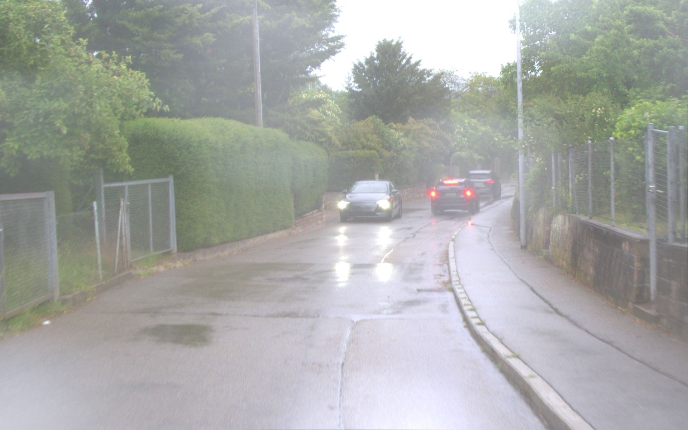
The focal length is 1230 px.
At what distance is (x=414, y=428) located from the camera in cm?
790

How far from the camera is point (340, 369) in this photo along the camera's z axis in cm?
1031

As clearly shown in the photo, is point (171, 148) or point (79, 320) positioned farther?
point (171, 148)

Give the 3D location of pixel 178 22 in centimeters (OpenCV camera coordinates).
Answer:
(-504, -576, 3787)

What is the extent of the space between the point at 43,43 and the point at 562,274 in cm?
827

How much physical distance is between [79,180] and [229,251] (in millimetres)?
4644

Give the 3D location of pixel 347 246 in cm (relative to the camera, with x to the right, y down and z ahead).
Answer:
(14, 77, 2691)

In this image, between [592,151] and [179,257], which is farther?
[179,257]

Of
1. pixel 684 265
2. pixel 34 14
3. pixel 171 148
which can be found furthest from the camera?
pixel 171 148

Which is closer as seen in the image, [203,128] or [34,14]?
[34,14]

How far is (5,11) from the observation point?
17387 mm

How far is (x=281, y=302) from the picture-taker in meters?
15.2

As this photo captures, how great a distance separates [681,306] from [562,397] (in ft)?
11.7

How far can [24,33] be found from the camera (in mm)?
17266

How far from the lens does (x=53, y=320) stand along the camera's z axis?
13184 millimetres

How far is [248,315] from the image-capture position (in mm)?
14096

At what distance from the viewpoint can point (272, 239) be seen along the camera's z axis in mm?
28923

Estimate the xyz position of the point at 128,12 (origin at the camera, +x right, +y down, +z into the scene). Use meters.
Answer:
(-6.63, -6.14, 38.19)

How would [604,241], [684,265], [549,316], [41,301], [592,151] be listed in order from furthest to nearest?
[592,151], [604,241], [41,301], [549,316], [684,265]

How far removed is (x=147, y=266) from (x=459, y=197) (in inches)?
1187

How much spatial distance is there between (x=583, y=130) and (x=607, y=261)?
4.94 metres

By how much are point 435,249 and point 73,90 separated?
10597 millimetres

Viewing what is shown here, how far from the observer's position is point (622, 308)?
13.3 m
